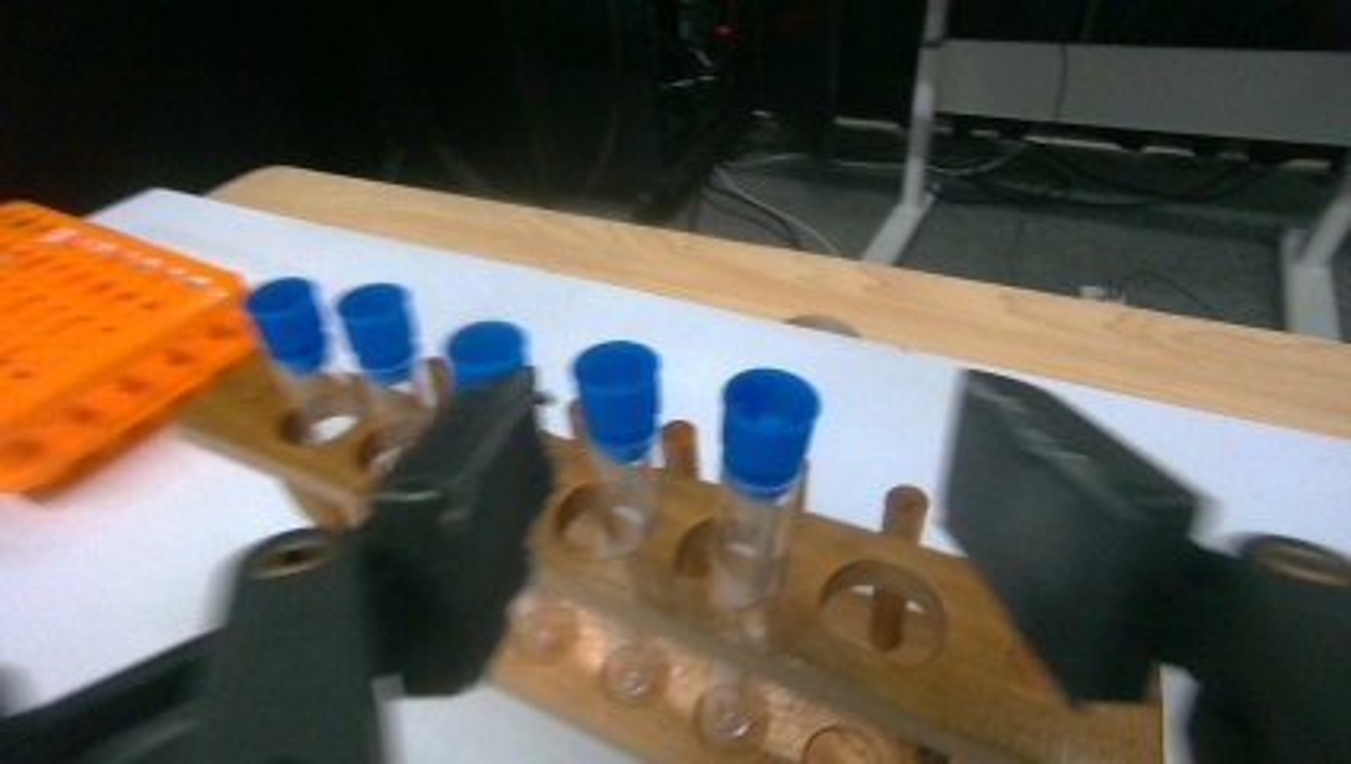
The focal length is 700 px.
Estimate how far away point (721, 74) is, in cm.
186.9
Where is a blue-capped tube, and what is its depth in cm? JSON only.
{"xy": [278, 304], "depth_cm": 15.8}
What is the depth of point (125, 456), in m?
0.312
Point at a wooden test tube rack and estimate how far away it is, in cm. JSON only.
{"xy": [893, 676], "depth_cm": 11.9}
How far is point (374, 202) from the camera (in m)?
0.549
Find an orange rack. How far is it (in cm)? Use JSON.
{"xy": [125, 326], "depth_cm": 30.5}
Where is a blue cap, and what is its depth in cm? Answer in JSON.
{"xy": [616, 367], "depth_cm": 12.8}
